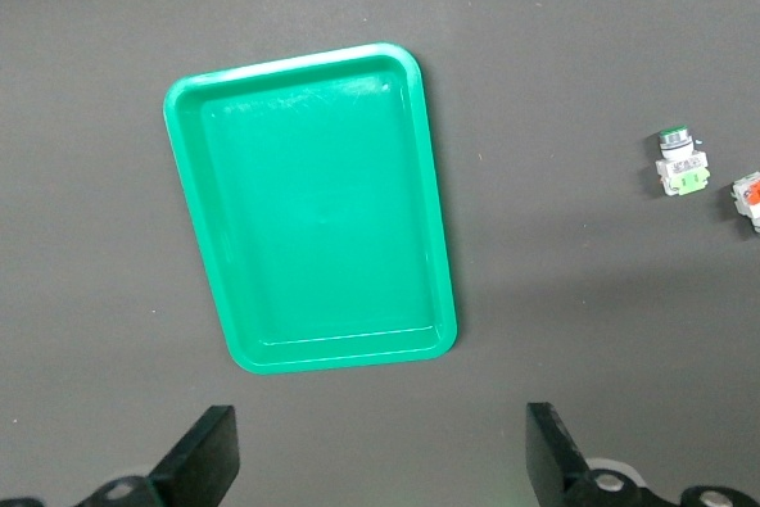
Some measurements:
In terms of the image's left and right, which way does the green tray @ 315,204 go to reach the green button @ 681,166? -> Right.
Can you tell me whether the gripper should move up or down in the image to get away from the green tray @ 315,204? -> Down.
